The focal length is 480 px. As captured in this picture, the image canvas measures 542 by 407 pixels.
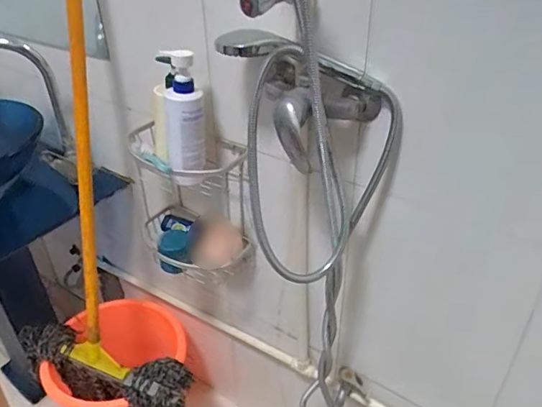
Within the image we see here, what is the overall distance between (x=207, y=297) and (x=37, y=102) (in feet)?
2.056

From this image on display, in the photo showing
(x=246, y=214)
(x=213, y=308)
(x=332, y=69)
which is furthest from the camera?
(x=213, y=308)

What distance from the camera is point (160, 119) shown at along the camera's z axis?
0.867 m

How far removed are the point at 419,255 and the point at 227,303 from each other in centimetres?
50.8

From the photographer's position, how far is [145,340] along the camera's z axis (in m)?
1.305

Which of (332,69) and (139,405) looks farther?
(139,405)

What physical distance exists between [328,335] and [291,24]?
1.743 ft

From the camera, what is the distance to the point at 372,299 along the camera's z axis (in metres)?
0.885

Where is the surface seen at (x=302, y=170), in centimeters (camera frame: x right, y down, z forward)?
(4.3, -4.5, 65.1)

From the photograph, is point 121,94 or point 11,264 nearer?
point 121,94

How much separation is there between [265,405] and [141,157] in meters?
0.801

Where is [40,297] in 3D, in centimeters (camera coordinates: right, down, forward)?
(-60.8, 24.7, 126.4)

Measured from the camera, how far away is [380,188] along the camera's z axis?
728 millimetres

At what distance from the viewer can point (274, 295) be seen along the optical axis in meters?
1.016

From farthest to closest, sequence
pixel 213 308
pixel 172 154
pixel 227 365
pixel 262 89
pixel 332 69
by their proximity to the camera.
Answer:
pixel 227 365 → pixel 213 308 → pixel 172 154 → pixel 262 89 → pixel 332 69

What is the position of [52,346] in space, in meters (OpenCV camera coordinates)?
(-0.523, 0.341, 1.145)

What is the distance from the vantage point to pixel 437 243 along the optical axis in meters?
0.765

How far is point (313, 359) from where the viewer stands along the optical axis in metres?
1.034

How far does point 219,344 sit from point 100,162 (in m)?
0.571

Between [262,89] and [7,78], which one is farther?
[7,78]

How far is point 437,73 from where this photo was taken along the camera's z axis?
1.997 ft

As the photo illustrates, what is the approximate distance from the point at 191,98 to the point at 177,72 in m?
0.049

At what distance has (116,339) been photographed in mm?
1343
